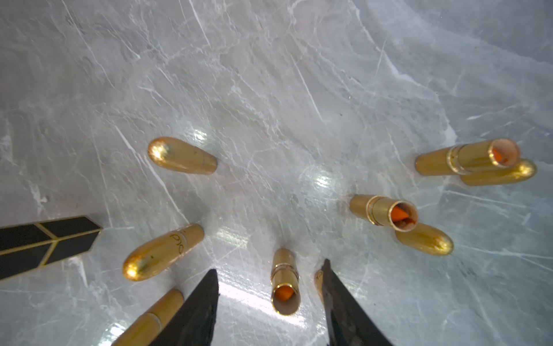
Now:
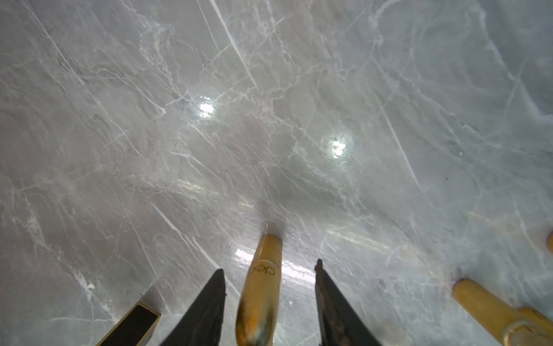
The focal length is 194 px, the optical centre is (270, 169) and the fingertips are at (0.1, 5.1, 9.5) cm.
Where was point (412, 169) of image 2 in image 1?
[316, 107]
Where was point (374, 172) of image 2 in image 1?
[290, 108]
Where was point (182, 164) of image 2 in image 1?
[146, 96]
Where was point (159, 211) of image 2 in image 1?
[120, 132]
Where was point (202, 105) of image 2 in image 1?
[168, 54]
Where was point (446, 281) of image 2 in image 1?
[344, 196]
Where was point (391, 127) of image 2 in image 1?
[301, 76]
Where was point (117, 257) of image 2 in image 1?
[74, 173]
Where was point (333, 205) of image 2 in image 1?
[259, 132]
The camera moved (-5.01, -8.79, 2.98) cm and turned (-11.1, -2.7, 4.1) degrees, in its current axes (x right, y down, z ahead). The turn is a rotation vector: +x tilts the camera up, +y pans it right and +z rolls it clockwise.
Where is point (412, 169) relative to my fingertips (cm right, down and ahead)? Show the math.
Match in image 1: (316, 107)
Lens distortion: small
With the camera's turn undone = (316, 107) rotated by (11.1, 2.7, -4.1) degrees = (324, 57)
Disparity in y = 57 − 169 = -112 px
Pixels from centre = 57 − 169 = -112 px
Depth = (focal length × move down − pixels from centre × move ahead) / disparity = (194 × (-8.79) − (-112) × 2.98) / (-112) = (-1705.26 − (-333.76)) / (-112) = -1371.5 / (-112) = 12.2 cm
Right of the camera = (x − centre x) × depth / focal length = (412 − 270) × 12.2 / 194 = 8.9 cm
Down from the camera = (y − centre y) × depth / focal length = (169 − 169) × 12.2 / 194 = 0.0 cm
Offset = (right, down, depth) − fingertips = (8.9, 0.0, 12.2) − (0.1, 5.1, 9.5) = (8.8, -5.1, 2.7) cm
Would closing now pinch that exact spot? no
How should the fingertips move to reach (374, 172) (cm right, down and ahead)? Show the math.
Match in image 1: (290, 108)
Lens distortion: small
With the camera's turn undone = (290, 108) rotated by (11.1, 2.7, -4.1) degrees = (295, 61)
Disparity in y = 61 − 172 = -111 px
Pixels from centre = 61 − 169 = -108 px
Depth = (focal length × move down − pixels from centre × move ahead) / disparity = (194 × (-8.79) − (-108) × 2.98) / (-111) = (-1705.26 − (-321.84)) / (-111) = -1383.42 / (-111) = 12.5 cm
Right of the camera = (x − centre x) × depth / focal length = (374 − 270) × 12.5 / 194 = 6.7 cm
Down from the camera = (y − centre y) × depth / focal length = (172 − 169) × 12.5 / 194 = 0.2 cm
Offset = (right, down, depth) − fingertips = (6.7, 0.2, 12.5) − (0.1, 5.1, 9.5) = (6.6, -4.9, 3.0) cm
Would closing now pinch that exact spot? no
